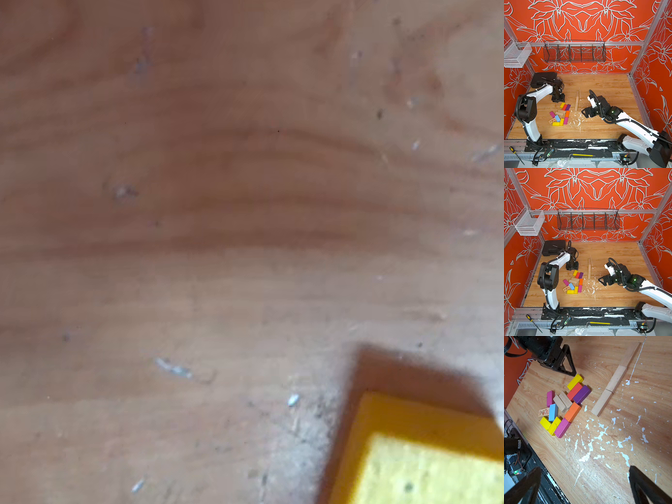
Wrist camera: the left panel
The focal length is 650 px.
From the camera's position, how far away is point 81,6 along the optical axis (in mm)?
107

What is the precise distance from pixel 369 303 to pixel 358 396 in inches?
0.72

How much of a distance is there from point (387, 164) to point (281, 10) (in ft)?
0.09

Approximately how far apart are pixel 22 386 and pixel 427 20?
9.3 centimetres

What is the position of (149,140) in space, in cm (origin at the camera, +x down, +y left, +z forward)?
(-1.7, 1.5, 11.2)

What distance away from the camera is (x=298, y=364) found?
122 mm

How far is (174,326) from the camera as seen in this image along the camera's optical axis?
0.12m

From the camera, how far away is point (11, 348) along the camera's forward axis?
0.407 ft

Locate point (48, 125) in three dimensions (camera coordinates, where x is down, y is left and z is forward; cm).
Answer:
(-1.8, 3.1, 11.2)

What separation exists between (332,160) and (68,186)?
4.4 cm

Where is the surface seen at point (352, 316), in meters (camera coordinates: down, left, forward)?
(0.011, -0.019, 0.118)

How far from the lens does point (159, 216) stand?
0.12 metres

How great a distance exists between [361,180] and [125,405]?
0.06 metres

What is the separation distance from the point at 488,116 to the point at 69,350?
83mm

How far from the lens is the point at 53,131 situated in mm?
113

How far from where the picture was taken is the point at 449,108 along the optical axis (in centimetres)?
10.6

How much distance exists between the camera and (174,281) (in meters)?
0.12

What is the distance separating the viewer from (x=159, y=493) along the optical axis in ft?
0.43
